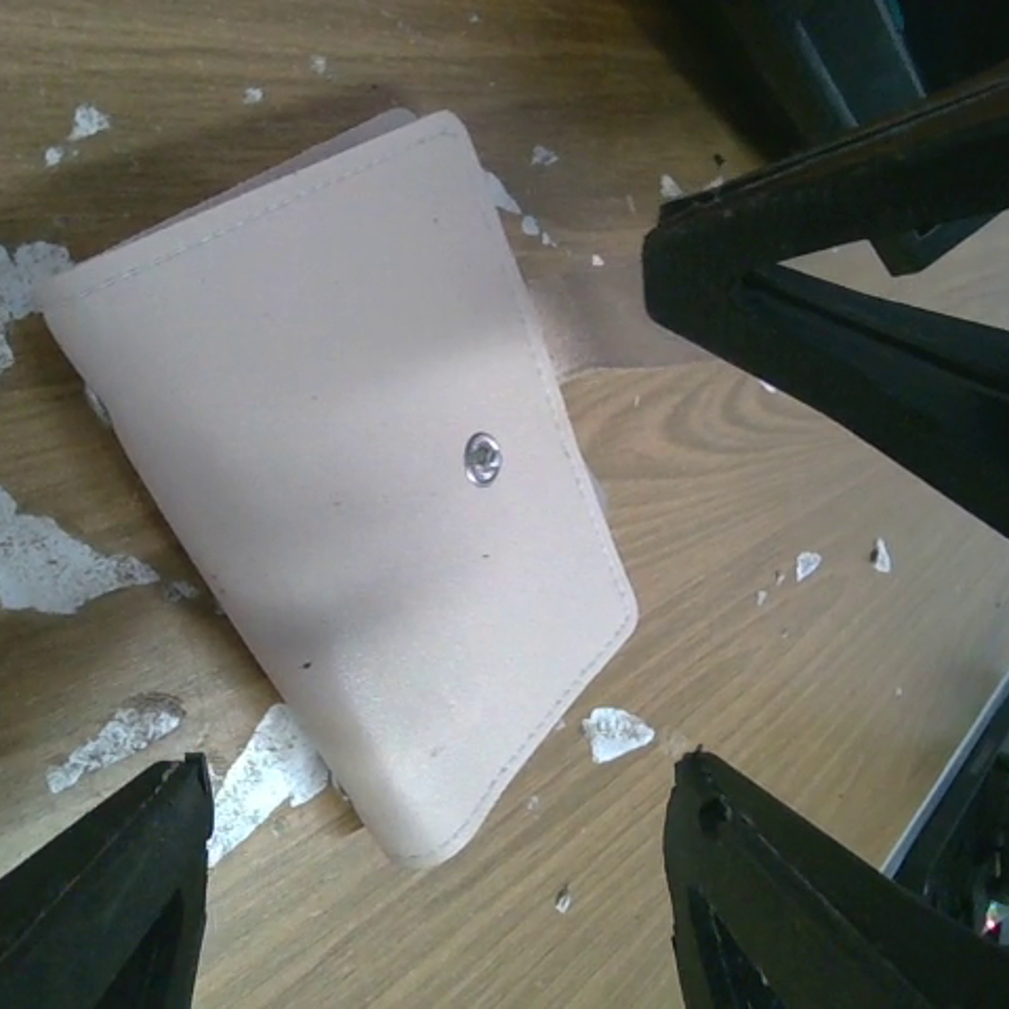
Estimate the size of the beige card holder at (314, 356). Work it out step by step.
Physical span ~ 10.4 cm
Opposite edges: (237, 187), (521, 764)
Apparent span = sqrt((521 - 237)**2 + (764 - 187)**2) = 643 px
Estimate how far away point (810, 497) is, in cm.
26.8
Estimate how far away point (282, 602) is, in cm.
11.5
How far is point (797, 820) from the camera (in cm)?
7.2
